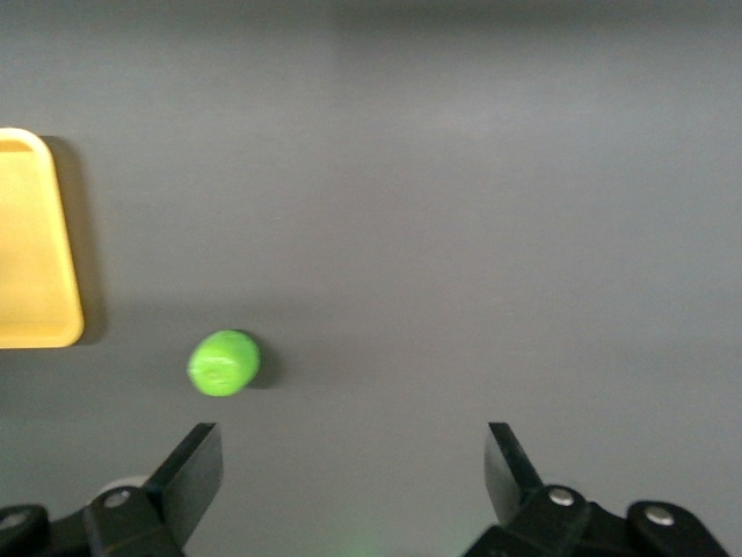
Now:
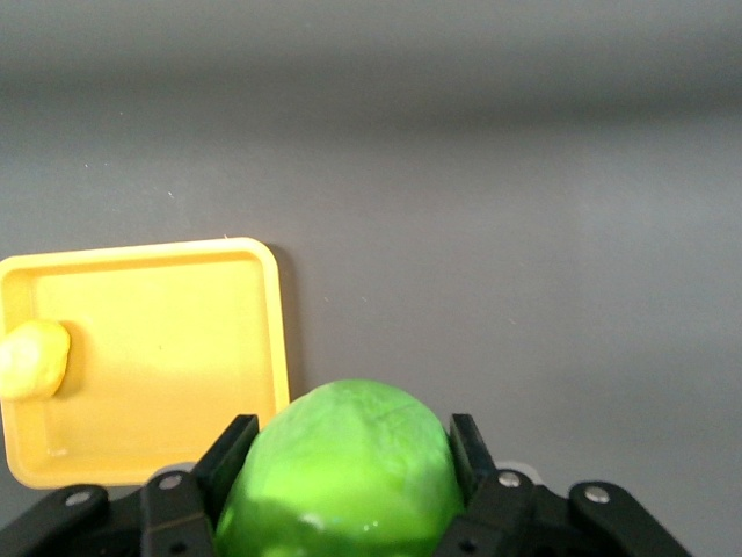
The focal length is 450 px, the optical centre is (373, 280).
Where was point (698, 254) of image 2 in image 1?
[444, 163]
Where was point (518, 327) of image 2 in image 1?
[283, 224]
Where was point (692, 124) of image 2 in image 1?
[444, 36]
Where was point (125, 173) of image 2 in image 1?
out of view
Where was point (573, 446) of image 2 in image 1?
[331, 330]
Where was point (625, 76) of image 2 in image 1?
out of view
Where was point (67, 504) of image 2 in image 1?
on the gripper
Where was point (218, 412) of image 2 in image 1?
[21, 291]
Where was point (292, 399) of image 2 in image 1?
[87, 281]
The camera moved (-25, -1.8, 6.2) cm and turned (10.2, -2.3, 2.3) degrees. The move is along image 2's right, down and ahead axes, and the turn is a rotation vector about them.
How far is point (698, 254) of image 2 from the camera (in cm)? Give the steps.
Same point in image 1: (444, 163)
Lens distortion: small
With the camera's turn undone = (444, 163) rotated by (-10.2, 2.3, -2.3) degrees = (457, 242)
Parallax in x = 457 − 698 = -241 px
Pixels from centre = 457 − 373 = 84 px
Depth = (focal length × move right − pixels from centre × move ahead) ÷ parallax = (450 × (-25) − 84 × 6.2) ÷ (-241) = (-11250 − 520.8) ÷ (-241) = -11770.8 ÷ (-241) = 48.8 cm
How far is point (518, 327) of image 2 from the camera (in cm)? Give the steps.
Same point in image 1: (283, 224)
Lens distortion: small
With the camera's turn undone = (283, 224) rotated by (-10.2, 2.3, -2.3) degrees = (302, 308)
Parallax in x = 302 − 518 = -216 px
Pixels from centre = 302 − 373 = -71 px
Depth = (focal length × move right − pixels from centre × move ahead) ÷ parallax = (450 × (-25) − (-71) × 6.2) ÷ (-216) = (-11250 − (-440.2)) ÷ (-216) = -10809.8 ÷ (-216) = 50.0 cm
